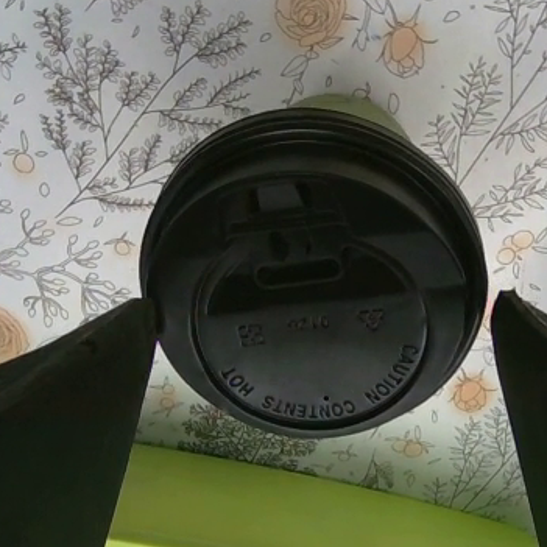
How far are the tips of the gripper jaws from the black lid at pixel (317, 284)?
0.7 centimeters.
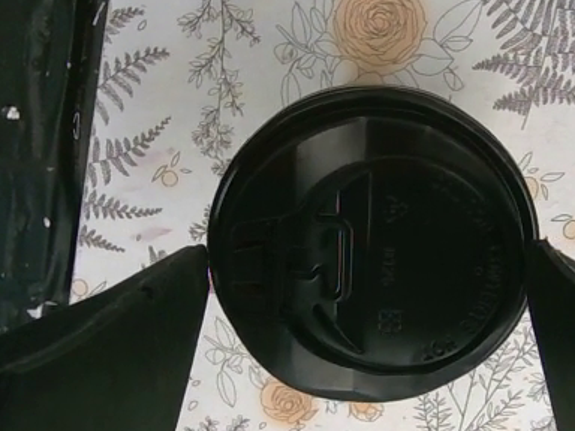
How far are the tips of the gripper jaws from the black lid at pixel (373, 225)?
0.9 centimeters.
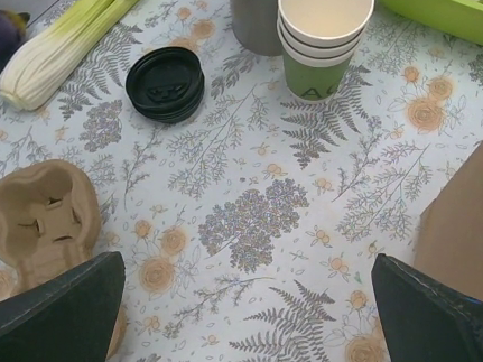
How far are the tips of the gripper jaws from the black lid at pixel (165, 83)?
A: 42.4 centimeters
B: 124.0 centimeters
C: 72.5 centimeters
A
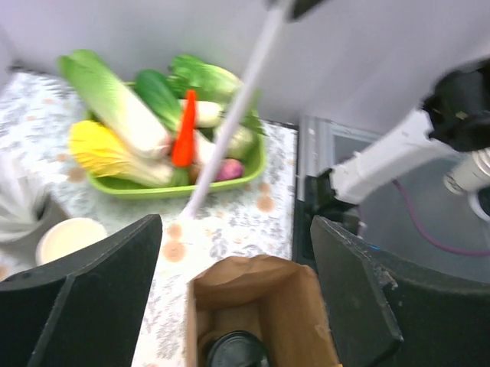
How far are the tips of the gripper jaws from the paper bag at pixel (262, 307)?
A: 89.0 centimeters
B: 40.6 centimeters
B
